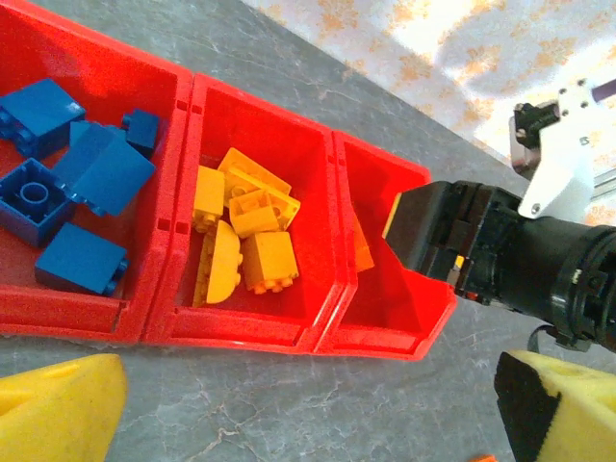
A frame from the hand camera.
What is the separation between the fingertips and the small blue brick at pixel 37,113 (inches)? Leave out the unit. 9.9
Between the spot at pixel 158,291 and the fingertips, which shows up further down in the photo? the fingertips
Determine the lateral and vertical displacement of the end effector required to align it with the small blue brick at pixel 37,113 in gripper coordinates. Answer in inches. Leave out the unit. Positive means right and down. [-6.9, -1.4]
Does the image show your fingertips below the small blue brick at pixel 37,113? yes
